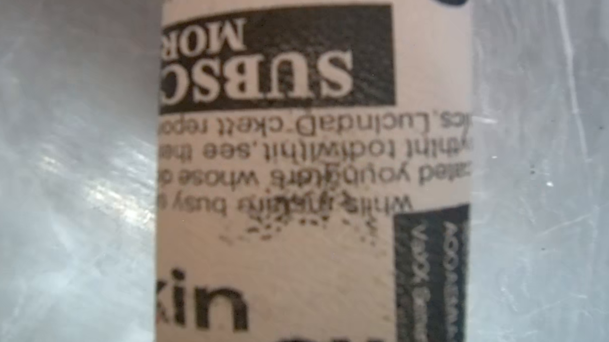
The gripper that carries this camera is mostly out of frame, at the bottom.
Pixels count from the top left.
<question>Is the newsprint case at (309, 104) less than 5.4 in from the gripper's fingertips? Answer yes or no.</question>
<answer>yes</answer>
